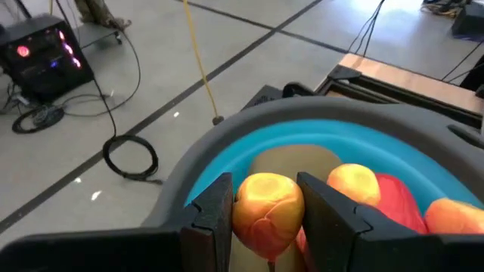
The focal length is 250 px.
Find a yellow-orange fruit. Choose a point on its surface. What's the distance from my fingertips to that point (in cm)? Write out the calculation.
Where the fingertips would meet: pixel (266, 181), depth ≈ 11.0 cm
Yellow-orange fruit: pixel (266, 208), depth ≈ 8.9 cm
Ahead = object depth - fingertip depth = 8.9 - 11.0 = -2.1 cm
Right of the fingertips ≈ -0.2 cm
Down from the fingertips ≈ 0.6 cm
Total distance = √(ahead² + right² + down²) = √((-2.1)² + (-0.2)² + 0.6²) = 2.2 cm
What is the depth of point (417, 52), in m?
2.26
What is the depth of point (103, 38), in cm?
248.0
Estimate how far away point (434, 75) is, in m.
2.02
